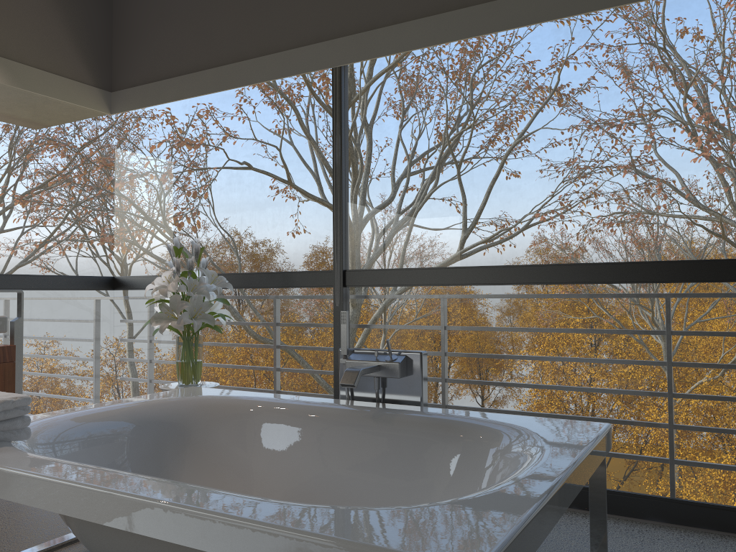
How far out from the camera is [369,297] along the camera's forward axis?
21.9 feet

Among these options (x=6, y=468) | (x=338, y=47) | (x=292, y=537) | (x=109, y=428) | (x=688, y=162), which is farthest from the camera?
(x=688, y=162)

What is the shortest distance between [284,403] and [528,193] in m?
2.75

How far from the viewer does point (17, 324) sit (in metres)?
3.43

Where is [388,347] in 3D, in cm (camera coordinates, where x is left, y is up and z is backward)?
(-8, -32, -261)

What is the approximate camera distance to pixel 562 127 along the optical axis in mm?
4645

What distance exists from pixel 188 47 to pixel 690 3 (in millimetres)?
3494

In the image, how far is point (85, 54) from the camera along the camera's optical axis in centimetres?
417

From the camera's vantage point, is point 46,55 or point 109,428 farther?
point 46,55

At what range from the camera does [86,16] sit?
13.7ft

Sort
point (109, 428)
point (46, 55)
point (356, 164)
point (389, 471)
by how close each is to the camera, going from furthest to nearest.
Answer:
point (356, 164), point (46, 55), point (109, 428), point (389, 471)

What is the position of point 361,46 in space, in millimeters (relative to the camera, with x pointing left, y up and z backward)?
(36, 1178, -3363)

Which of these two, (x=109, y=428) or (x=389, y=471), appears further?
(x=109, y=428)

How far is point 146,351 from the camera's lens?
6424 millimetres

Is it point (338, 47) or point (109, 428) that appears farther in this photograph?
point (338, 47)

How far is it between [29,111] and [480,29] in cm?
849

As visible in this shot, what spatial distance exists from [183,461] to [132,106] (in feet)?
8.45

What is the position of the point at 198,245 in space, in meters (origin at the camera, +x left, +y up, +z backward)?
(0.87, 0.12, -3.29)

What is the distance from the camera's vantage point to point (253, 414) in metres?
2.71

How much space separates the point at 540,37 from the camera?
4953mm

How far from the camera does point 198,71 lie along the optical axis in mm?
3958

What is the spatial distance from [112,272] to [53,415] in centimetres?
3393

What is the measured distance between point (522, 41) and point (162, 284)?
3447 mm
